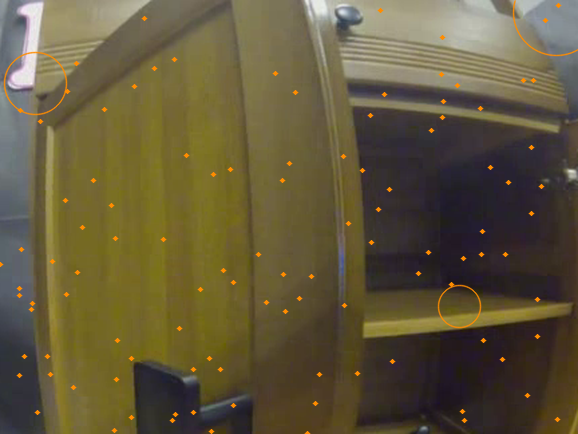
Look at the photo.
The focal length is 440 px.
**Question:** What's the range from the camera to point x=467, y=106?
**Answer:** approximately 0.431 m

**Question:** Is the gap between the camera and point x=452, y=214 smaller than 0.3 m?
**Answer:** nope

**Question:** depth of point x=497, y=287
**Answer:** approximately 0.615 m

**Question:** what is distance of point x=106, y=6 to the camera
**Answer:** approximately 0.367 m

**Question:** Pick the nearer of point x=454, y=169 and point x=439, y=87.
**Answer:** point x=439, y=87

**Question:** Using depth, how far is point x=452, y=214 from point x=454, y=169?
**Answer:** approximately 0.092 m

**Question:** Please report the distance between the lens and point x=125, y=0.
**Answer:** approximately 0.371 m

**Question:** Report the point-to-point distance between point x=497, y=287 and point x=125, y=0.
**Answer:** approximately 0.655 m

